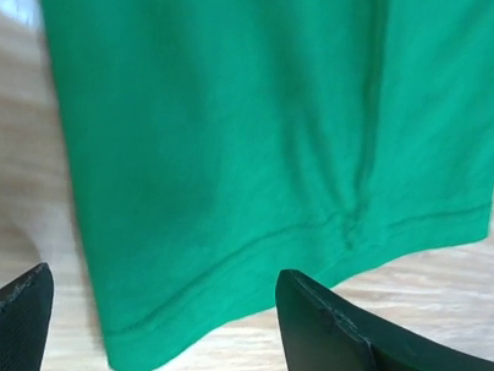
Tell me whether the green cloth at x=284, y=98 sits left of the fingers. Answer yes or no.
no
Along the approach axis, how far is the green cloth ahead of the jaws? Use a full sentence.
Ignoring sideways offset, the green cloth is ahead of the fingertips along the gripper's pointing direction by 59 millimetres.
